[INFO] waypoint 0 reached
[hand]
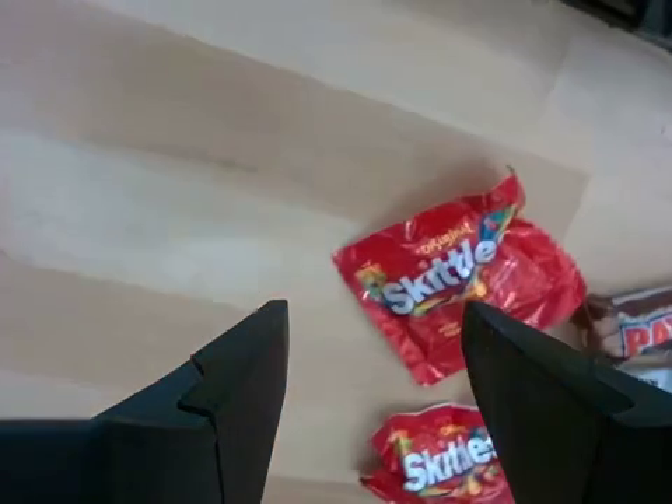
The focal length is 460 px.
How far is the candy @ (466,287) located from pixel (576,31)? 101 mm
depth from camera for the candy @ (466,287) 172 mm
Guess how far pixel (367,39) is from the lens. 153 mm
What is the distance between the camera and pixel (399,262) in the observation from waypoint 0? 170 mm
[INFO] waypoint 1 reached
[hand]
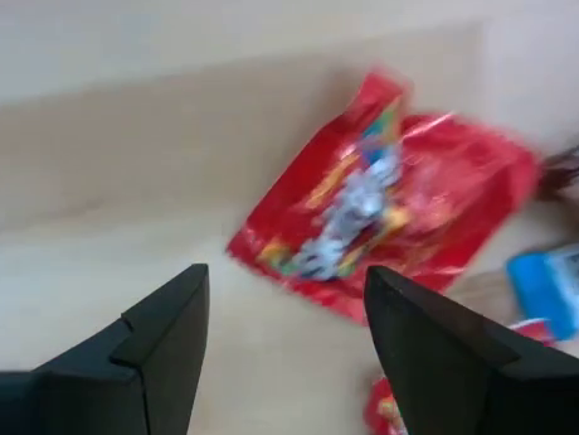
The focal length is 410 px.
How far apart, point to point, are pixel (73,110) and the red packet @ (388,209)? 101 mm
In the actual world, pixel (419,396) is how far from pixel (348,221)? 60 mm
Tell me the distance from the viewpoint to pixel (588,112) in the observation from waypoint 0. 172 mm
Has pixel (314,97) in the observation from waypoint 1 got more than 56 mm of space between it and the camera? Yes
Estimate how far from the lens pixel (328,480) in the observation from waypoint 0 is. 206 mm
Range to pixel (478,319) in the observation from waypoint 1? 76 mm
